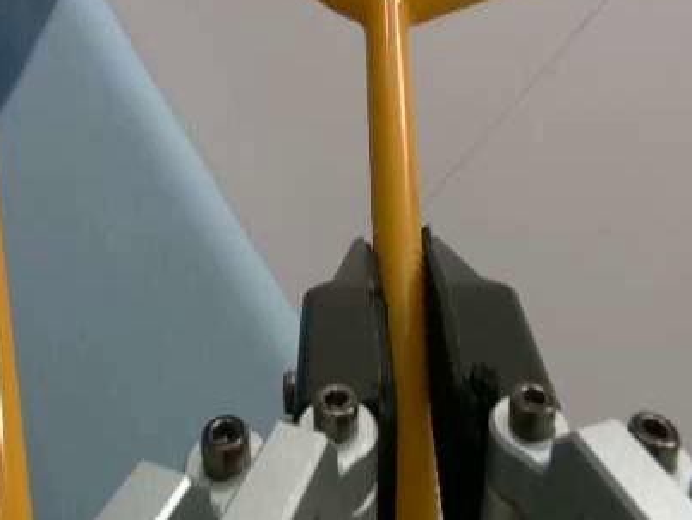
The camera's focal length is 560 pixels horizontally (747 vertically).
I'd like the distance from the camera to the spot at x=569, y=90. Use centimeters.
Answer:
77.2
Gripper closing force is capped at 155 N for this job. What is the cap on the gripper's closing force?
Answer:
The closing force is capped at 155 N.
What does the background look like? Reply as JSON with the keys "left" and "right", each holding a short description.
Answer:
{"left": "smooth light blue area", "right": "plain greyish surface with a thin faint line"}
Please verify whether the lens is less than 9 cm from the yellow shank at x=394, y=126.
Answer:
no
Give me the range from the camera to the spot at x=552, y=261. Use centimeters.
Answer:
72.3
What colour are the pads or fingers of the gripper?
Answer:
Black or dark grey
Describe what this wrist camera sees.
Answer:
Two dark gripper fingers, mounted on silver metal linkages with dark bolts, are closed around a glossy yellow-orange rod that branches out at the top of the view. Behind it is a plain greyish surface, with a large smooth light blue area on the left. Part of another yellow-orange object shows at the left edge.
